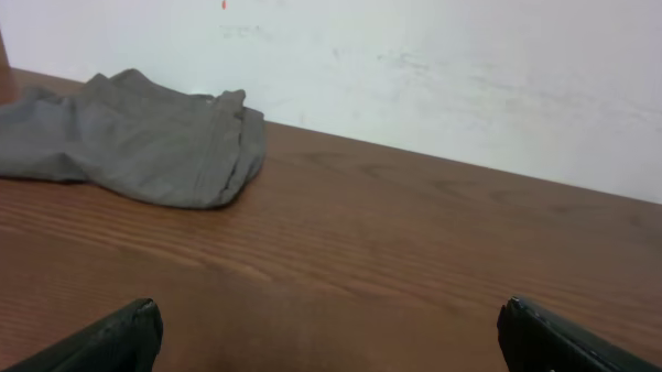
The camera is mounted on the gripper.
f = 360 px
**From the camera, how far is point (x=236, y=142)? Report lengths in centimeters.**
Roughly 45.8 cm.

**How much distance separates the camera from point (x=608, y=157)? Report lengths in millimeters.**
Roughly 603 mm.

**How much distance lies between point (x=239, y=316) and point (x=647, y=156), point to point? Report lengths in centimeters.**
Roughly 70.2 cm.

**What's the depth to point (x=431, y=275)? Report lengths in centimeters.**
Roughly 36.4 cm.

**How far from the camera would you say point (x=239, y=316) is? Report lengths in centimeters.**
Roughly 28.0 cm.

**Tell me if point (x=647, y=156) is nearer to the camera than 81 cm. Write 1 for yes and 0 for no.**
1

